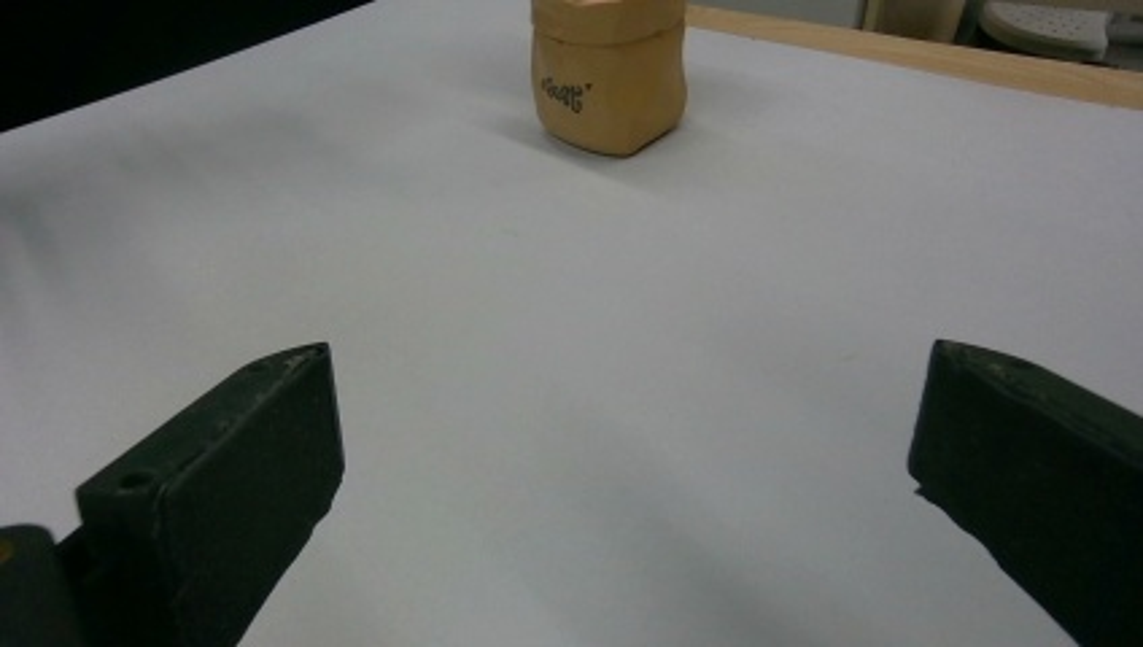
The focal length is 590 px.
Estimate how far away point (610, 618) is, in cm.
14.6
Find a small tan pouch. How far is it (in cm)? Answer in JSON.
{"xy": [607, 84], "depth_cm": 28.2}
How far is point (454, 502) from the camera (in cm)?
17.6
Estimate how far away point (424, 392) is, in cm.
21.0
